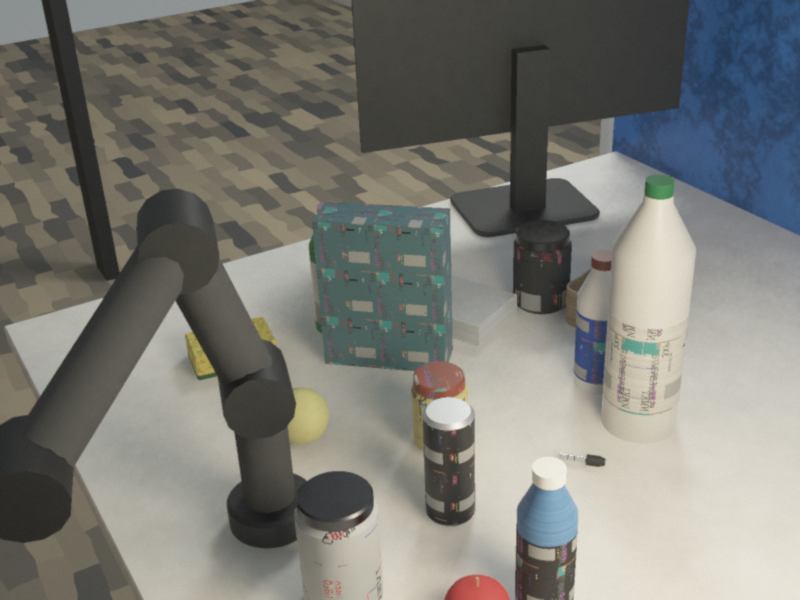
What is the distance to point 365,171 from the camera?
140.14 inches

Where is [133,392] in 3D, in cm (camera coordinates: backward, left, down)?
(-134.5, 34.2, 11.9)

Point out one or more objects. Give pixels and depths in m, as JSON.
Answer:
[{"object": "monitor", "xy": [512, 84], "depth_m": 1.650}, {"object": "bottle", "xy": [592, 325], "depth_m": 1.254}]

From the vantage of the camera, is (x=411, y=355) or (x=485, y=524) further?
(x=411, y=355)

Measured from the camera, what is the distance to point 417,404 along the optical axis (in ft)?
3.870

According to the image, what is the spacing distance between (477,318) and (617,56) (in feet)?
1.827

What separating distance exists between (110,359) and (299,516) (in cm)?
22.6

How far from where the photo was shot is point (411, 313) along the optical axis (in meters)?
1.317

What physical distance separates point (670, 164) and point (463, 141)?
6.384ft

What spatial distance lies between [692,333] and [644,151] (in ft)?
1.943

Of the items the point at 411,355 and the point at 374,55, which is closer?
the point at 411,355

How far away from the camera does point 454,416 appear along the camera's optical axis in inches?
41.24

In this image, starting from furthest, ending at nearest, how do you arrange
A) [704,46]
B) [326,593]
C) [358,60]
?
[704,46] > [358,60] > [326,593]

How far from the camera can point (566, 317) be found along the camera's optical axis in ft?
4.748

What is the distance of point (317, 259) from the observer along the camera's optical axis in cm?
130.6

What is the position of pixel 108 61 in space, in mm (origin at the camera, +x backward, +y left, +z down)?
(-4805, 1337, -1094)

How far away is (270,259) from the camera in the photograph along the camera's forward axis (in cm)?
165.3

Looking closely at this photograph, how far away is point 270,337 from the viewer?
1.383 metres
